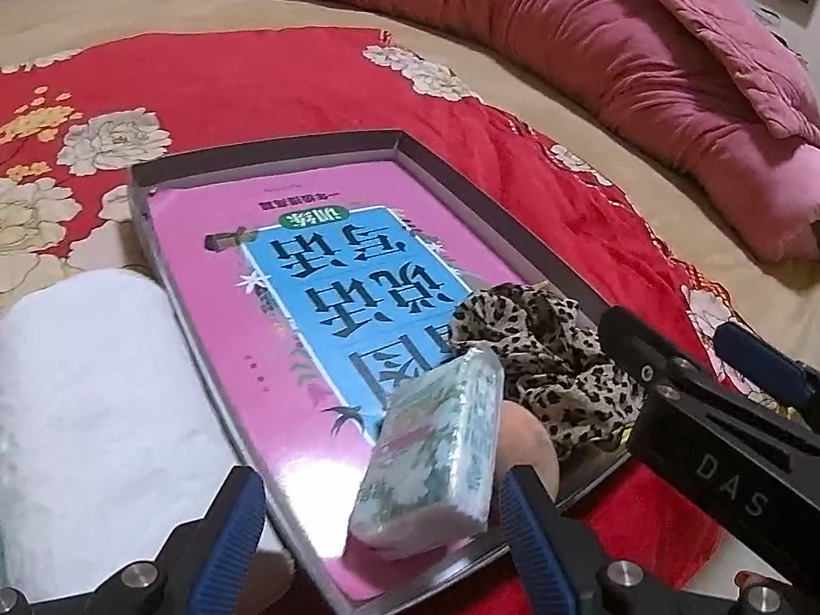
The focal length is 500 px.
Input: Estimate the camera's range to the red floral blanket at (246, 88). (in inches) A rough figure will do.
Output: 19in, roughly.
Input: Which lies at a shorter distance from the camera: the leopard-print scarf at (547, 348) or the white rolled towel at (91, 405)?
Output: Going with the white rolled towel.
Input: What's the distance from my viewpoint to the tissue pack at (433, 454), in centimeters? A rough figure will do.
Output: Around 16cm.
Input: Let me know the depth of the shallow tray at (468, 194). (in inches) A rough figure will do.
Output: Looks like 14in.
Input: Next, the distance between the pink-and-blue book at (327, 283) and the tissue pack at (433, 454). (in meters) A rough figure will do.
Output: 0.15m or so.
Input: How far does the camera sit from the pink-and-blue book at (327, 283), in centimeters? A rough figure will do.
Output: Roughly 28cm.
